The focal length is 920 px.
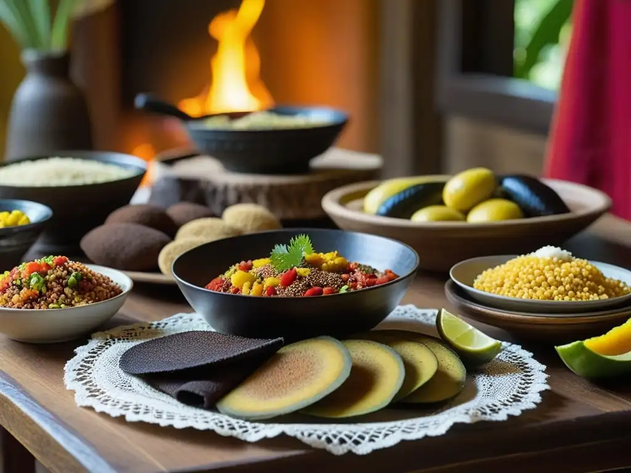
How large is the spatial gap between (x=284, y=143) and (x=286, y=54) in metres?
2.18

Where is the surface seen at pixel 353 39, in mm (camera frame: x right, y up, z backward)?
(151, 789, -3693)

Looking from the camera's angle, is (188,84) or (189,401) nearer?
(189,401)

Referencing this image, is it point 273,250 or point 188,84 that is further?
point 188,84

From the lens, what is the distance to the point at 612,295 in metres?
1.07

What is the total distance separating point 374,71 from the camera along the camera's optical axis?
373cm

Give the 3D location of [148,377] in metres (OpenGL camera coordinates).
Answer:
(-0.17, -0.14, -0.95)

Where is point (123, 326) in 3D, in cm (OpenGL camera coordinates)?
(-24, -11, -114)

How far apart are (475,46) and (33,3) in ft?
5.51

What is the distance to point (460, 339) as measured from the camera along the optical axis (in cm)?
101

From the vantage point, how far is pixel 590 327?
102 cm

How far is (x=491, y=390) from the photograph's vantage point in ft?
3.03

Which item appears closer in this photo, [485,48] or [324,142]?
[324,142]

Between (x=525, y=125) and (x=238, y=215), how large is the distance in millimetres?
1751

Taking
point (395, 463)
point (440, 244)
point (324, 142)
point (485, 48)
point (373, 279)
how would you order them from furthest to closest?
point (485, 48) > point (324, 142) > point (440, 244) > point (373, 279) > point (395, 463)

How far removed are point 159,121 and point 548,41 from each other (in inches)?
60.7

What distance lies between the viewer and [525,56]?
3.14m

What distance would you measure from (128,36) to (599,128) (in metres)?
1.94

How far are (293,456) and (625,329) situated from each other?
39cm

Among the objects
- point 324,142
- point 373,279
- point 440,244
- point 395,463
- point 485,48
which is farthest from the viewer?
point 485,48

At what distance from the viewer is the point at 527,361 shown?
1.01m

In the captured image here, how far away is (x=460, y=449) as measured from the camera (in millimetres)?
845

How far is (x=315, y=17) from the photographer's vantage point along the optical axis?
379 cm
